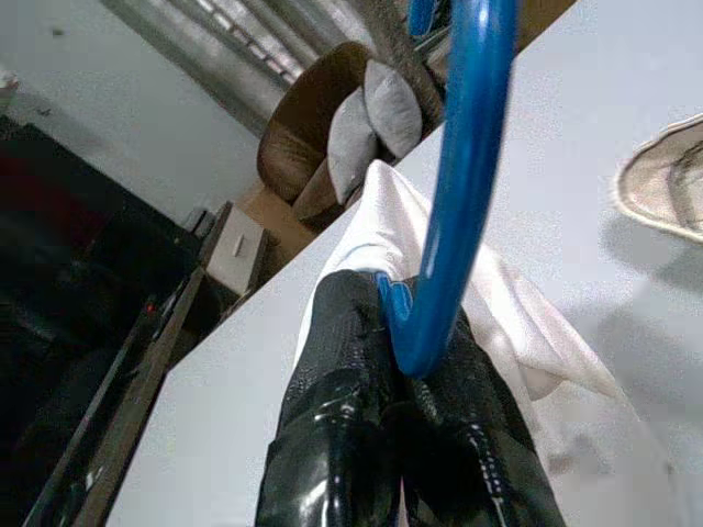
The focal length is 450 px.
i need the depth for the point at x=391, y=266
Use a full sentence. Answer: Relative to the camera, the point at x=391, y=266 sits at a depth of 4.3 inches.
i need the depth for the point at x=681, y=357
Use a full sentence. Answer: Relative to the camera, the point at x=681, y=357 sits at a depth of 7.6 inches.
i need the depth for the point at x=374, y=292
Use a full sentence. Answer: Relative to the camera, the point at x=374, y=292 sits at a depth of 3.1 inches.
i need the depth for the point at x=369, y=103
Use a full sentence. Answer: Relative to the camera, the point at x=369, y=103 sits at a depth of 50.9 inches.
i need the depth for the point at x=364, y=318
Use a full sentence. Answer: Relative to the camera, the point at x=364, y=318 sits at a depth of 2.7 inches.
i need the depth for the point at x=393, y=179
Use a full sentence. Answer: Relative to the camera, the point at x=393, y=179 sits at a depth of 6.8 inches.
